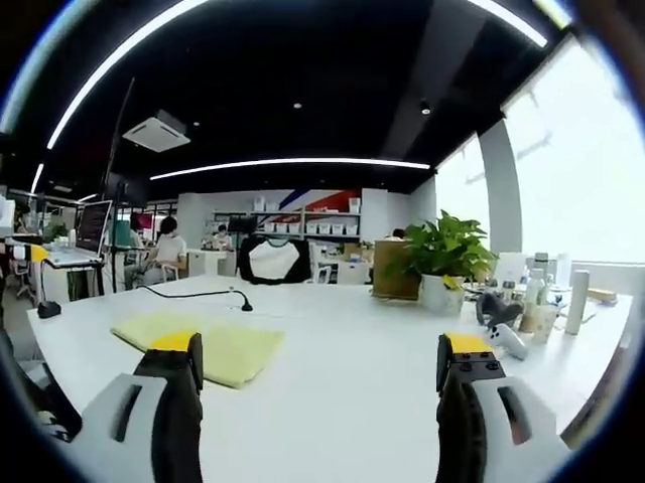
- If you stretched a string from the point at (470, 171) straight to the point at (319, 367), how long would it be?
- 345.7 centimetres.
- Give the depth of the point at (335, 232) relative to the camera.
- 522.7 centimetres.
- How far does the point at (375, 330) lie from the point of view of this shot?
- 51.6 centimetres.
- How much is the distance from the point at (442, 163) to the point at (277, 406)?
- 435.3 centimetres.
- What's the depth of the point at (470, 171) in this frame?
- 255.5 centimetres.
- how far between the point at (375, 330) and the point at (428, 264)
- 32.2 centimetres.
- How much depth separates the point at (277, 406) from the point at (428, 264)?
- 45.5 centimetres.
